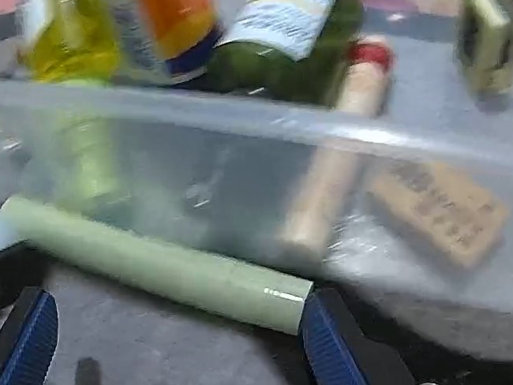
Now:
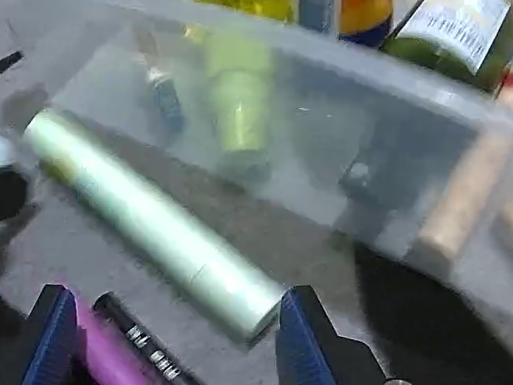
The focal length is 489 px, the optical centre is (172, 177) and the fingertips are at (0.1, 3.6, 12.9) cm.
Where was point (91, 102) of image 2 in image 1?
out of view
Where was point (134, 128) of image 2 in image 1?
[14, 194]
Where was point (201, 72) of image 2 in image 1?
[47, 134]
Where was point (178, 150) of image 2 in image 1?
[53, 204]
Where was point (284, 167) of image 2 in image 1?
[150, 197]
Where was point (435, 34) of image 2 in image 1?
[254, 35]
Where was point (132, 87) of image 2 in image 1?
[5, 159]
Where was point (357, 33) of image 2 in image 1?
[180, 55]
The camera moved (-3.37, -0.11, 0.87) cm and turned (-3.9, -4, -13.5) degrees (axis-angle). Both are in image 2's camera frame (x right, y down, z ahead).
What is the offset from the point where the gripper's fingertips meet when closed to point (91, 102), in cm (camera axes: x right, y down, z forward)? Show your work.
Same point in image 1: out of view, so can't triangulate
Estimated depth ≈ 17.8 cm
Right of the camera = (x - centre x) × depth / focal length = (91 - 172) × 17.8 / 489 = -2.9 cm
Down from the camera = (y - centre y) × depth / focal length = (102 - 177) × 17.8 / 489 = -2.7 cm
Offset = (right, down, depth) - fingertips = (-2.9, -2.7, 17.8) - (0.1, 3.6, 12.9) = (-3.0, -6.3, 4.9) cm
If I closed now, would that point be between the fingertips? no
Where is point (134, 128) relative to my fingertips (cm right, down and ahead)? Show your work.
Same point in image 1: (14, 194)
Lens distortion: too large to triangulate
Estimated depth ≈ 17.3 cm
Right of the camera = (x - centre x) × depth / focal length = (134 - 172) × 17.3 / 489 = -1.3 cm
Down from the camera = (y - centre y) × depth / focal length = (128 - 177) × 17.3 / 489 = -1.7 cm
Offset = (right, down, depth) - fingertips = (-1.3, -1.7, 17.3) - (0.1, 3.6, 12.9) = (-1.4, -5.3, 4.4) cm
If I closed now, would that point be between the fingertips? no
